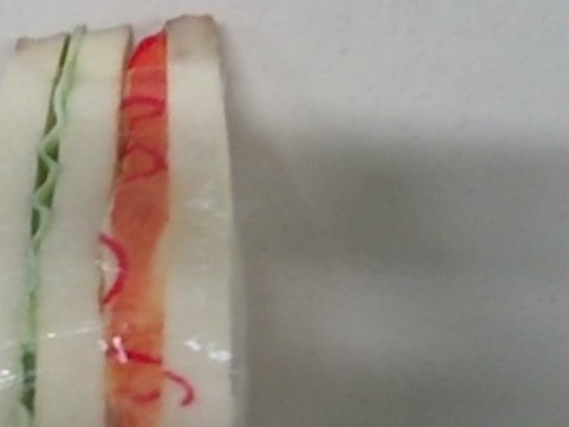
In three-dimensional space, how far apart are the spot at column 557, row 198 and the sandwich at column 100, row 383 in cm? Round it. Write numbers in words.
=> Thirteen centimetres.
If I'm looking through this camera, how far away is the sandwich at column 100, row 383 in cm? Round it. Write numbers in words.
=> Twelve centimetres.
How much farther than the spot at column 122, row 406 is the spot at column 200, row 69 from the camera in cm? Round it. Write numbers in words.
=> Five centimetres.
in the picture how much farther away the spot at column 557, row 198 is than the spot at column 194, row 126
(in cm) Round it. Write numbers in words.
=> Five centimetres.
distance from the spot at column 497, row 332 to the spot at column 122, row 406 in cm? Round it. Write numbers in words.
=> Twelve centimetres.
